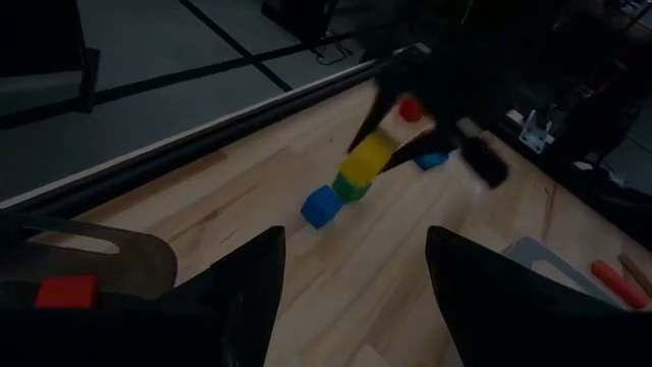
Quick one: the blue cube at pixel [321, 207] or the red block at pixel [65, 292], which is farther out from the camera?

blue cube

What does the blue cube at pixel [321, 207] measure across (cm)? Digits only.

4.3

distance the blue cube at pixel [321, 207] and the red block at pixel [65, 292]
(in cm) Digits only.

21.4

